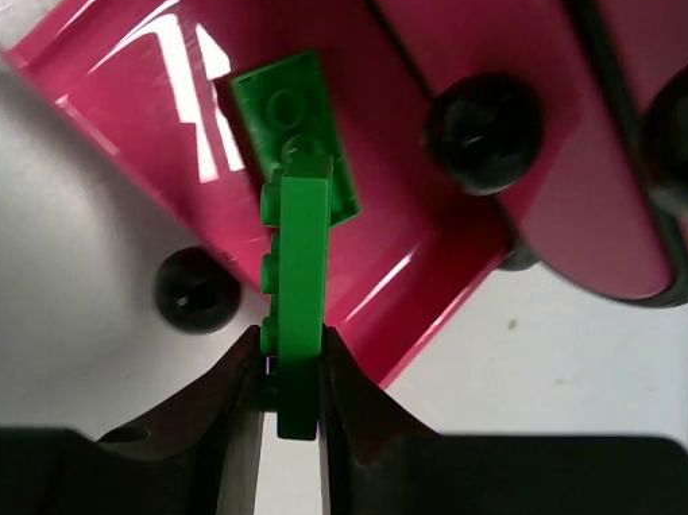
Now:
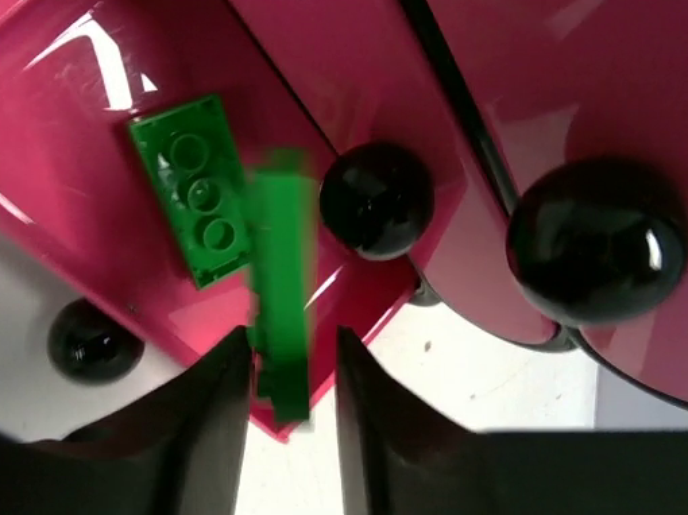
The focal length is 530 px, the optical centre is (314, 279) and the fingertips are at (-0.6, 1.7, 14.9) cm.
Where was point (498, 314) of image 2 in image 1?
[602, 265]
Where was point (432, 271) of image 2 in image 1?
[530, 223]
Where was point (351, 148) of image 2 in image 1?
[455, 84]
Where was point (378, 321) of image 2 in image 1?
[460, 293]
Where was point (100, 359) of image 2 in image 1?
[200, 308]
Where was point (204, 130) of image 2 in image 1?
[300, 85]
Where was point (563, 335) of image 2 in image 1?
[678, 285]
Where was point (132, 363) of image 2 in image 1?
[230, 313]
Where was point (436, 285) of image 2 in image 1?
[533, 238]
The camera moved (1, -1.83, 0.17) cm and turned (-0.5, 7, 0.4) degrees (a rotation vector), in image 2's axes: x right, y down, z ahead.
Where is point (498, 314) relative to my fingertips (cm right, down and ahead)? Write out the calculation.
In image 1: (602, 265)
Lens distortion: small
Corrected for the turn = (602, 265) rotated by (0.5, -7, -0.4) degrees = (523, 260)
Parallax in y = 260 - 314 = -54 px
Pixels from centre = 260 - 279 = -19 px
Depth = (focal length * move down - pixels from centre * move ahead) / parallax = (530 * (-1.83) - (-19) * 0.17) / (-54) = (-969.9 - (-3.23)) / (-54) = -966.67 / (-54) = 17.9 cm
Right of the camera = (x - centre x) * depth / focal length = (498 - 314) * 17.9 / 530 = 6.2 cm
Down from the camera = (y - centre y) * depth / focal length = (314 - 279) * 17.9 / 530 = 1.2 cm
From the fingertips = (right, down, depth) - fingertips = (6.2, 1.2, 17.9) - (-0.6, 1.7, 14.9) = (6.8, -0.5, 3.0) cm
Is that point where the fingertips would close? no
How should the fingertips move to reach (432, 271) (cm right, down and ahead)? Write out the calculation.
In image 1: (530, 223)
Lens distortion: small
Corrected for the turn = (530, 223) rotated by (0.5, -7, -0.4) degrees = (458, 219)
Parallax in y = 219 - 271 = -52 px
Pixels from centre = 219 - 279 = -60 px
Depth = (focal length * move down - pixels from centre * move ahead) / parallax = (530 * (-1.83) - (-60) * 0.17) / (-52) = (-969.9 - (-10.2)) / (-52) = -959.7 / (-52) = 18.5 cm
Right of the camera = (x - centre x) * depth / focal length = (432 - 314) * 18.5 / 530 = 4.1 cm
Down from the camera = (y - centre y) * depth / focal length = (271 - 279) * 18.5 / 530 = -0.3 cm
From the fingertips = (right, down, depth) - fingertips = (4.1, -0.3, 18.5) - (-0.6, 1.7, 14.9) = (4.7, -2.0, 3.6) cm
Is that point where the fingertips would close? no
